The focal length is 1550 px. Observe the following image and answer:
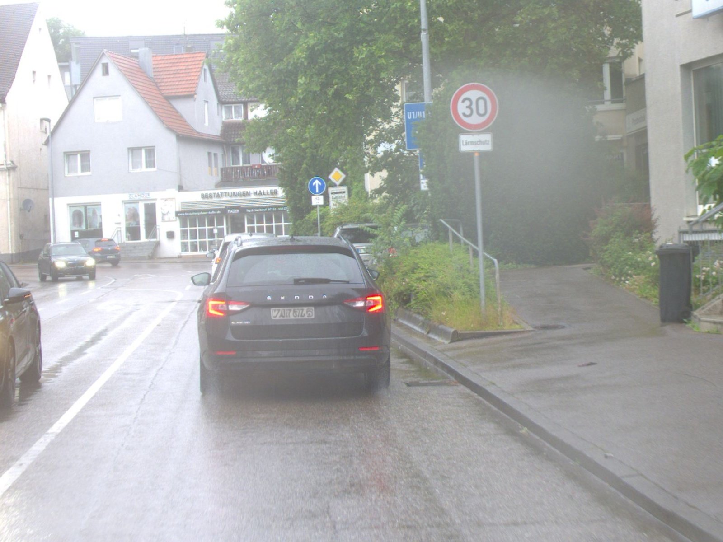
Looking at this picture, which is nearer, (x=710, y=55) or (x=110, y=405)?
(x=110, y=405)

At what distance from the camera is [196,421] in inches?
517

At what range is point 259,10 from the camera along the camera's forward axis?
33328mm

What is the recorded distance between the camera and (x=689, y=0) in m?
24.0

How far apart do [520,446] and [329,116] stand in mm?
24994

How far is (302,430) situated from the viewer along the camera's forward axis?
12.9 meters

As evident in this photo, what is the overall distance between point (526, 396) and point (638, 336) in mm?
4816

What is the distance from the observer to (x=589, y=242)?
26.9m

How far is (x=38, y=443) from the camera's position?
1196cm

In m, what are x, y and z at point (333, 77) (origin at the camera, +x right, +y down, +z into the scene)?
(-0.58, -3.99, 32.20)

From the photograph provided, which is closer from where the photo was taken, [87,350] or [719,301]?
[719,301]

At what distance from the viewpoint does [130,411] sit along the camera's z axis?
553 inches

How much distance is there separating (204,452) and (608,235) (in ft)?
44.0

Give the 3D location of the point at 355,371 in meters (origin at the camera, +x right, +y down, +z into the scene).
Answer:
(-0.05, 0.86, 13.28)

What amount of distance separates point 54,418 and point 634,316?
870cm

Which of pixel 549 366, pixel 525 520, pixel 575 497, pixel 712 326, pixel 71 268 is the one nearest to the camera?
pixel 525 520

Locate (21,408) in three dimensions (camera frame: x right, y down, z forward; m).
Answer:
(-3.07, 1.24, 14.02)

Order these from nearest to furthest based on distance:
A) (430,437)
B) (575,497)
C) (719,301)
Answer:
1. (575,497)
2. (430,437)
3. (719,301)

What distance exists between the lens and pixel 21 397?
1389 cm

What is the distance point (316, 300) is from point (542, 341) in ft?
20.0

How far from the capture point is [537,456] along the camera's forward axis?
1067 centimetres

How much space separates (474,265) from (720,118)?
494 centimetres

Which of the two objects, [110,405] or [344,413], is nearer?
[344,413]
